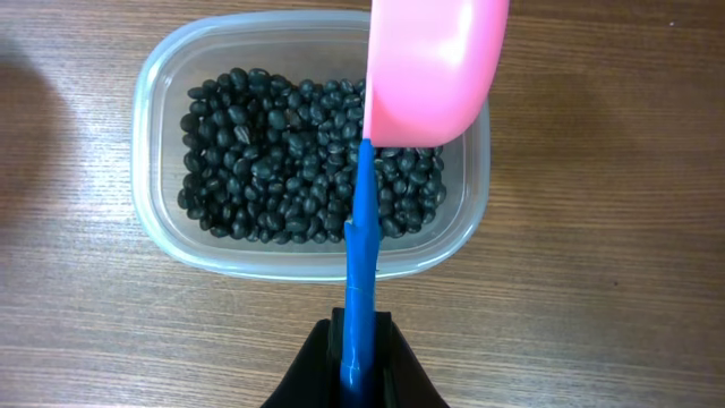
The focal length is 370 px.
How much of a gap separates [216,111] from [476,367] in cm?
21.5

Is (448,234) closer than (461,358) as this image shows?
Yes

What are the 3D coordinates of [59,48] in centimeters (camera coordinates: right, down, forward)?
(-19.9, -10.3, 24.2)

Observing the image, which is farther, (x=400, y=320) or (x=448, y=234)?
(x=400, y=320)

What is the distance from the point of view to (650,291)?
0.757 feet

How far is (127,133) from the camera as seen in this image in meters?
0.239

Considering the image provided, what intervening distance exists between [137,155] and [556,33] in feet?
0.841

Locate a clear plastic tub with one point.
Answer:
[153, 228]

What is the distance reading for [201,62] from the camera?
0.177 metres

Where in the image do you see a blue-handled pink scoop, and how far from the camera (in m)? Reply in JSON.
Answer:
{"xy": [431, 68], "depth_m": 0.109}

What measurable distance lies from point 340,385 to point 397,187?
13.9 cm

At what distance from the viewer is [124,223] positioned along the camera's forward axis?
23.7 cm

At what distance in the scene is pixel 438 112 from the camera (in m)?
0.117

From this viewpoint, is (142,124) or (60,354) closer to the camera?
(142,124)

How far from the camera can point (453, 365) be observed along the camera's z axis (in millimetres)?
231

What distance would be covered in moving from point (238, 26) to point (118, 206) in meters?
0.149

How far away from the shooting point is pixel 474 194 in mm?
161

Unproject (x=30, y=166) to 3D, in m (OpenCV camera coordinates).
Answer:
(-0.216, -0.024, 0.239)

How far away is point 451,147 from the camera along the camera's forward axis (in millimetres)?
193
